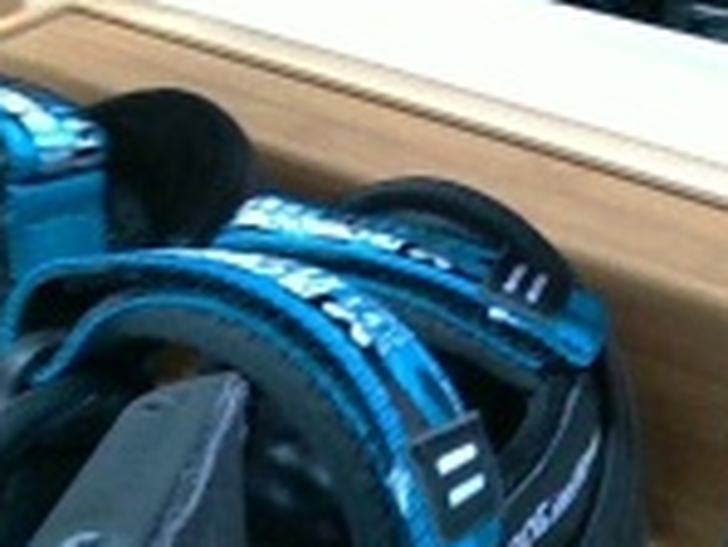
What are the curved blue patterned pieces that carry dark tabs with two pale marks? Straps
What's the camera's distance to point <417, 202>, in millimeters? 207 millimetres.
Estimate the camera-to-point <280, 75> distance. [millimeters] 403 millimetres or so.
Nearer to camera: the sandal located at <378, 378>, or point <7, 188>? The sandal located at <378, 378> is in front.
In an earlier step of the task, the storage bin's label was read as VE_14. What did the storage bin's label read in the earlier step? The storage bin's label read VE_14.
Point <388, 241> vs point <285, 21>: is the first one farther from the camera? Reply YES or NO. NO
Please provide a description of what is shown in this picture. The picture shows a blurry close-up of blue and black strapped items resembling sandals, in front of a brown wood-like surface, with a grey angular object at the lower left.
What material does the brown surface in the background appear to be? Wood
